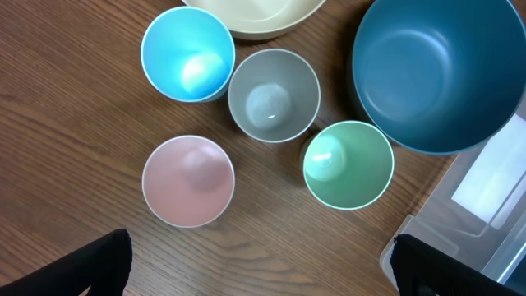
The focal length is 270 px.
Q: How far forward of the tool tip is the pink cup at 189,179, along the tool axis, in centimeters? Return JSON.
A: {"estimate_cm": 17.8}
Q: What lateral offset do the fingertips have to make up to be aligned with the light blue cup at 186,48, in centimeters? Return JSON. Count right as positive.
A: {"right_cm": -8.0}
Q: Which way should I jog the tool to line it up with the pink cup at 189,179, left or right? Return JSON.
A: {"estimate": "left"}
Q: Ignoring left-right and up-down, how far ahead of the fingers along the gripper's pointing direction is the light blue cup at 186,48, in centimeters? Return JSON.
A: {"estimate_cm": 22.3}
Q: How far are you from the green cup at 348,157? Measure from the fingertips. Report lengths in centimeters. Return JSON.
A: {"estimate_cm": 23.0}
